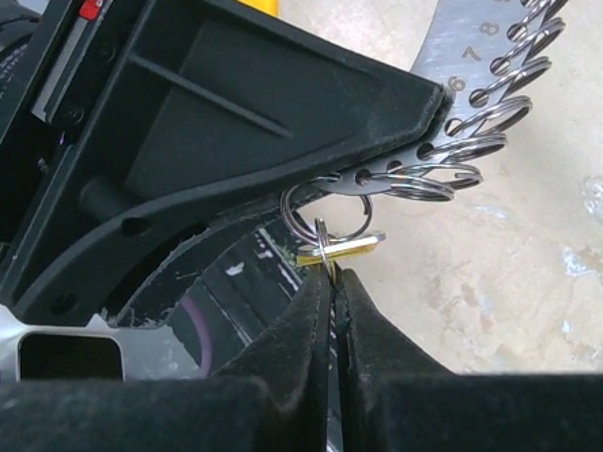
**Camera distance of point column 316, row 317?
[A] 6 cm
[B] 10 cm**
B

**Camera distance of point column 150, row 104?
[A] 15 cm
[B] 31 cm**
A

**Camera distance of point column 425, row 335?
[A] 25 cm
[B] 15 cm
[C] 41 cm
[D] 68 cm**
C

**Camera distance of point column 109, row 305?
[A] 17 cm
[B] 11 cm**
A

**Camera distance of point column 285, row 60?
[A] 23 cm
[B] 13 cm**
B

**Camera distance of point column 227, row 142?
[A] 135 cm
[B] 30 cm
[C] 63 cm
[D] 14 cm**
D

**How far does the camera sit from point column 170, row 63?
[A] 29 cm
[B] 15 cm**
B

